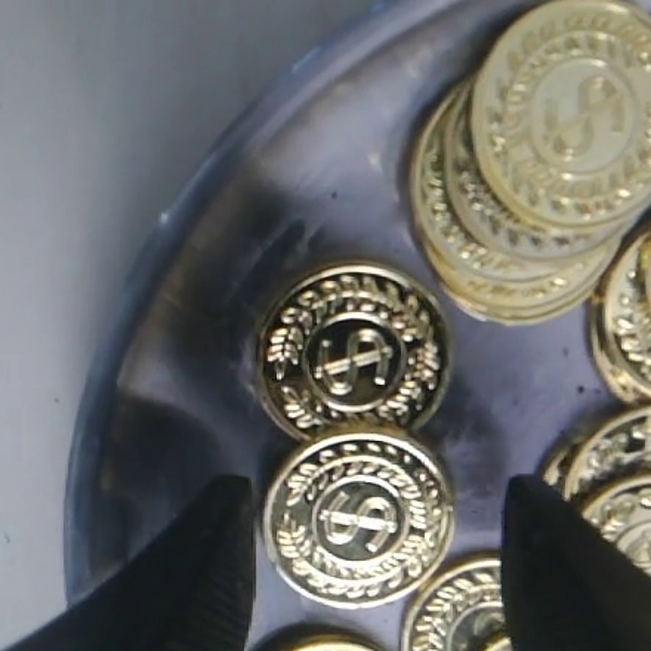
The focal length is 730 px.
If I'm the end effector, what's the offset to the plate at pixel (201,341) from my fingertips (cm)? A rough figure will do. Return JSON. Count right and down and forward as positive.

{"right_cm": -3, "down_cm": -3, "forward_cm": 1}

